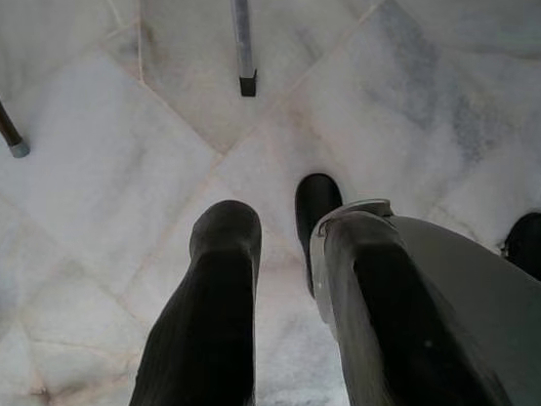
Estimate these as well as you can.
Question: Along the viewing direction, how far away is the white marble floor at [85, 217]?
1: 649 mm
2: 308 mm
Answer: 1

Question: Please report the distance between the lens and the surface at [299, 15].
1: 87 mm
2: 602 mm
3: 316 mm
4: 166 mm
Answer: 2

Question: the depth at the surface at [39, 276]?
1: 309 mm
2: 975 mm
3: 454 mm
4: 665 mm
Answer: 4

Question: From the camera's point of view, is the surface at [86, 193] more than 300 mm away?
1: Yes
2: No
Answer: 1

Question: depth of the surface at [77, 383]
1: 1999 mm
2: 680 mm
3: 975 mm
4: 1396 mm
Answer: 2

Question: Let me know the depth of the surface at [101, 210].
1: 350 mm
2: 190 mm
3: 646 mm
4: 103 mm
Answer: 3

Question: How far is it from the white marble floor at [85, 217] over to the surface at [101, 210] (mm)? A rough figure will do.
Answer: 30 mm

